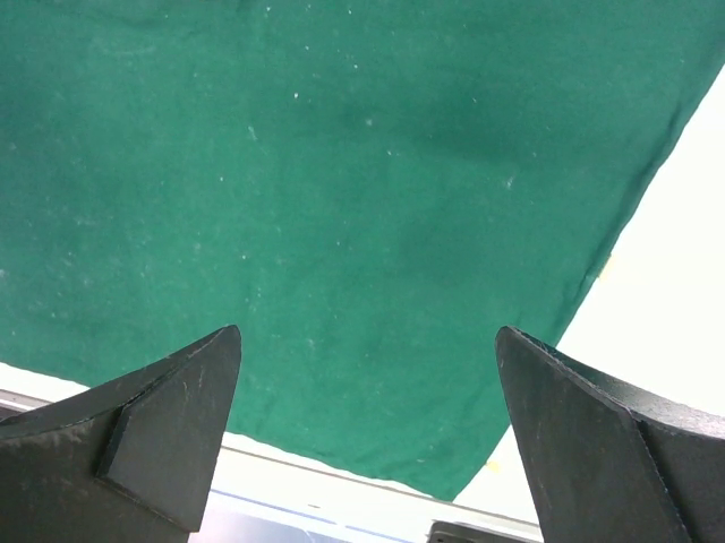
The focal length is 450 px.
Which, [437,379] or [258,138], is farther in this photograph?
[437,379]

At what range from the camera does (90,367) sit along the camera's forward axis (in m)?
0.36

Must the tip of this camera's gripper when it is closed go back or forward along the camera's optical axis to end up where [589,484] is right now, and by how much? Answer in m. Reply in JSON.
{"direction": "back", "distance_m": 0.064}

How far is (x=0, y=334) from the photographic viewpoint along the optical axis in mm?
365

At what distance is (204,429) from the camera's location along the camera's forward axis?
11.6 centimetres

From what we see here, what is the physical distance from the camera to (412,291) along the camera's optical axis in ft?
0.84

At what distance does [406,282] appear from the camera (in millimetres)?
253

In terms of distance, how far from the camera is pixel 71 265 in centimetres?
29.9

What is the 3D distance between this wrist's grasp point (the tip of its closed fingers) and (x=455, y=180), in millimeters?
101

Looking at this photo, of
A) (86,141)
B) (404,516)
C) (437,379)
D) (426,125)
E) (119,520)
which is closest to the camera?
(119,520)

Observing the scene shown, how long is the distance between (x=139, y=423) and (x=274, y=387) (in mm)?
256

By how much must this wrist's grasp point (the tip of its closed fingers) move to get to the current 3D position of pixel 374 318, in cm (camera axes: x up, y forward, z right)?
(-0.6, 12.4, 0.3)

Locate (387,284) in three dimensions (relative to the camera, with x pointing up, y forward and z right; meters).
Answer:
(-0.003, 0.257, 0.009)

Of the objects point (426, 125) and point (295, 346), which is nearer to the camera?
point (426, 125)

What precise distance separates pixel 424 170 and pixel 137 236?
0.592 feet

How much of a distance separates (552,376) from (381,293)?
164mm

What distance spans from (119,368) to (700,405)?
1.358ft

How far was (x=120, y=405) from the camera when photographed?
80 millimetres

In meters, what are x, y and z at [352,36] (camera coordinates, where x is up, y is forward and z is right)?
(0.103, 0.188, -0.008)

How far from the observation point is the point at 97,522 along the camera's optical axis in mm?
73

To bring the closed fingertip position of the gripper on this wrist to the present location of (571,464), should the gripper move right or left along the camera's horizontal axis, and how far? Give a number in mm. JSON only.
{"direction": "right", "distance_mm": 43}

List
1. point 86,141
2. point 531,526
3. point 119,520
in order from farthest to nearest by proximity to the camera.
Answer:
point 531,526, point 86,141, point 119,520

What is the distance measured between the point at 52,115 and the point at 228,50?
0.11 metres

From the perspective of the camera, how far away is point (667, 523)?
66 mm

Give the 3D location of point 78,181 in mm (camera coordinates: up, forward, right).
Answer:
(57, 259, -172)

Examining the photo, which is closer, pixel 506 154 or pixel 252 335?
pixel 506 154

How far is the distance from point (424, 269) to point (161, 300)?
0.18m
